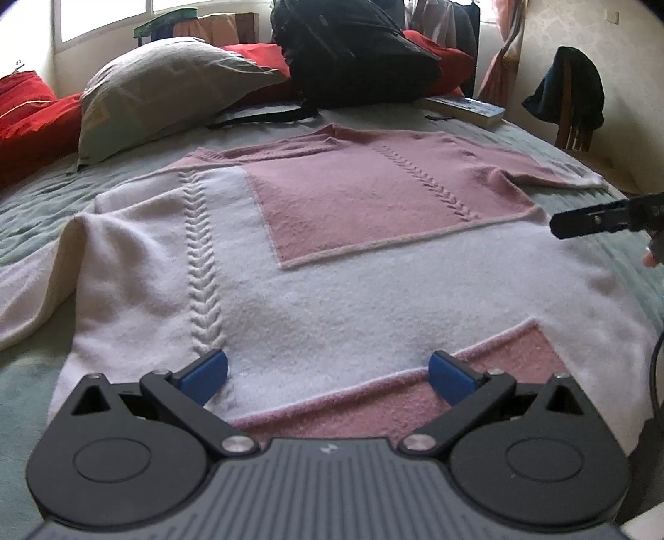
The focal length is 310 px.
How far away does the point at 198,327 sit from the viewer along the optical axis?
16.2 cm

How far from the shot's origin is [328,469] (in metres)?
0.052

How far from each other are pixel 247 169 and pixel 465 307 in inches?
10.21

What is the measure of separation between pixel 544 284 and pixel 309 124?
1.454ft

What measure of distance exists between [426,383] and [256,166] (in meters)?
0.283

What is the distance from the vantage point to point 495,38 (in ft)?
4.583

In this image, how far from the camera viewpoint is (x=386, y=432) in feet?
0.404

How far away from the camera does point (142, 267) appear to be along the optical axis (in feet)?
0.624

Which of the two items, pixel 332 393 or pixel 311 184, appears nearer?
pixel 332 393

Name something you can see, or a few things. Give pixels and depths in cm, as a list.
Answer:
- book [469, 108]: 64.6 cm
- black backpack [353, 54]: 48.0 cm
- grey pillow [157, 96]: 45.1 cm

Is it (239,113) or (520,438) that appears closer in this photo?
(520,438)

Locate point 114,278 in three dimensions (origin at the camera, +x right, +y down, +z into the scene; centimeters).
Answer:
(-14.9, -0.1, 17.8)

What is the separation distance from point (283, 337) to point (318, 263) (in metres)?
0.063

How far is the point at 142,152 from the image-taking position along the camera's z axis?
1.417ft

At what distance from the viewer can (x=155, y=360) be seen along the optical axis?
0.472 ft

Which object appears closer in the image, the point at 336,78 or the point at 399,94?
the point at 336,78

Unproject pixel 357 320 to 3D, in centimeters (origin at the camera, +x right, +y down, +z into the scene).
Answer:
(1.6, 2.3, 17.0)

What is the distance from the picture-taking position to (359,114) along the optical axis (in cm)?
54.4
